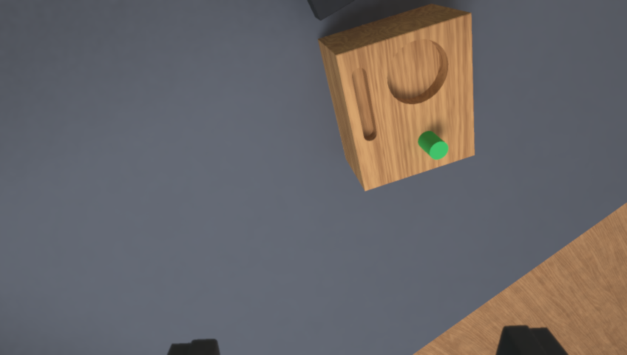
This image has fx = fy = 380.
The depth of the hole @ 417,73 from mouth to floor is 1.2 cm.
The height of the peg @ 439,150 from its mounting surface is 1.9 cm.
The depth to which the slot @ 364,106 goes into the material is 0.8 cm.
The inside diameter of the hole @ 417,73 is 4.3 cm.
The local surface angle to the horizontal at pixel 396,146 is 0 degrees.
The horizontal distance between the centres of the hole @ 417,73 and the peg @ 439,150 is 5.1 cm.
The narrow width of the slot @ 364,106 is 1.0 cm.
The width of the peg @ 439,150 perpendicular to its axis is 1.4 cm.
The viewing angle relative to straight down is 32 degrees.
